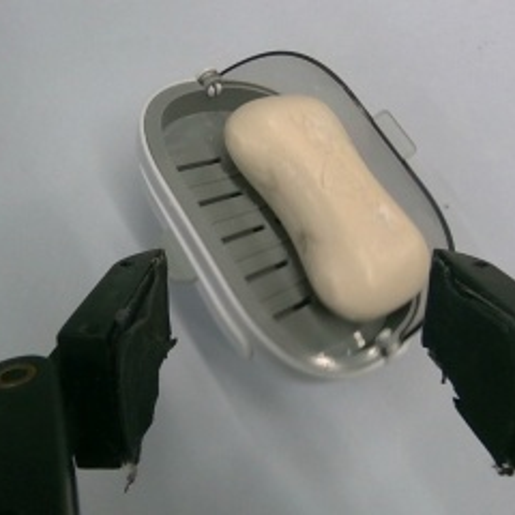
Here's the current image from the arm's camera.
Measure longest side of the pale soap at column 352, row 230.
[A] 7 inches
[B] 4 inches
B

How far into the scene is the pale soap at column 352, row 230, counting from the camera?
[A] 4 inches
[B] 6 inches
B

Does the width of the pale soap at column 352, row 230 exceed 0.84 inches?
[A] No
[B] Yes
B

